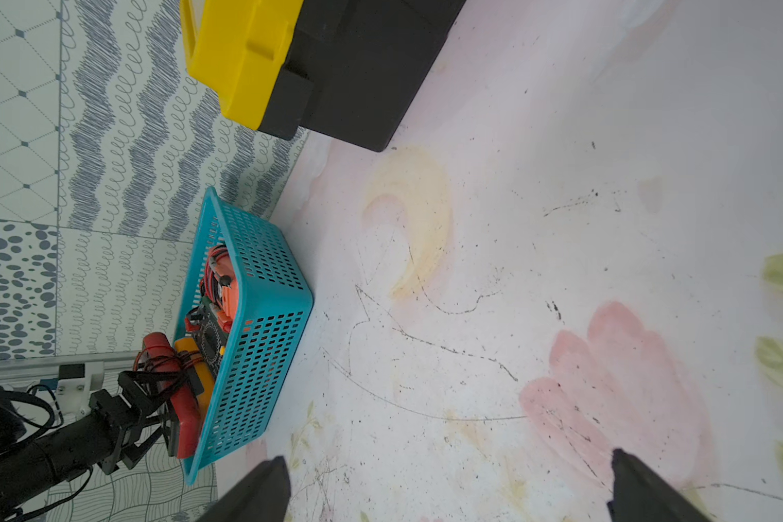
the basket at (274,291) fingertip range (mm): 397
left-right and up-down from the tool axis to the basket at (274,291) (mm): left: 212, then down: 117
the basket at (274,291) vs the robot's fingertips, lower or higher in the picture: higher
